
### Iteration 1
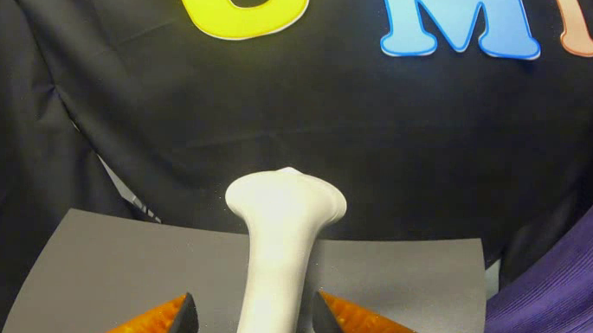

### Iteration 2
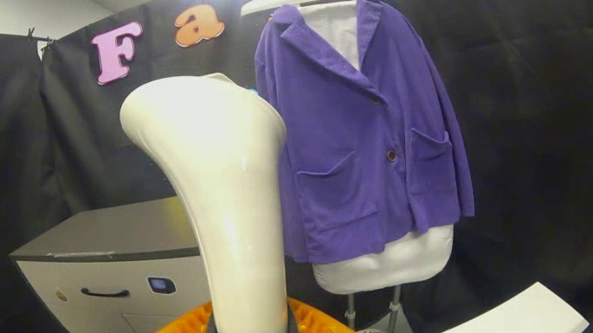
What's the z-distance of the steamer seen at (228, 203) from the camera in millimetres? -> 114 mm
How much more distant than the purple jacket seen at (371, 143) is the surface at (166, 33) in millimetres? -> 490 mm
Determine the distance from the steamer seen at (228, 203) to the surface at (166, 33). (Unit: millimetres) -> 1273 mm
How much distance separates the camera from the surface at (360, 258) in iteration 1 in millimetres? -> 221 mm
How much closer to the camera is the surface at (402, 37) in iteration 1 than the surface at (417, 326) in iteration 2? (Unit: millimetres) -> 545 mm
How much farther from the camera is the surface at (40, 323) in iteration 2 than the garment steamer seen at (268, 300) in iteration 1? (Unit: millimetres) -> 414 mm
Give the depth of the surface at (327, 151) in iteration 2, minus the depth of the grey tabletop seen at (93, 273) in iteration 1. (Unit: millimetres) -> 298 mm
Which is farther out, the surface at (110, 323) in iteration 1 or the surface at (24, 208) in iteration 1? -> the surface at (24, 208) in iteration 1
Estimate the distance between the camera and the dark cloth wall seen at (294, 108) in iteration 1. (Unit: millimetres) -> 630 mm
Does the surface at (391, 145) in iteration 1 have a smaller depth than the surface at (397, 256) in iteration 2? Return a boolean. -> false
